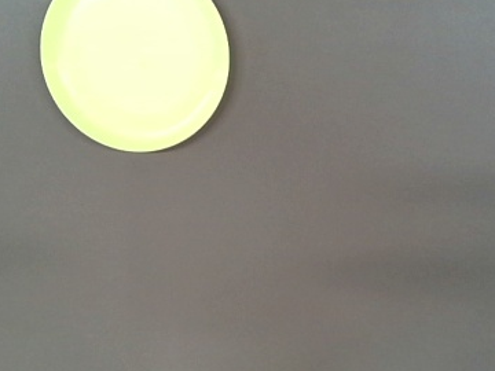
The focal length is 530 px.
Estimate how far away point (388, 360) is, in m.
0.649
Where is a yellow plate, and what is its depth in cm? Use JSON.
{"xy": [134, 37], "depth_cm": 52.8}
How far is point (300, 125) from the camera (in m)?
0.558
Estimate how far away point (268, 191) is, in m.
0.581
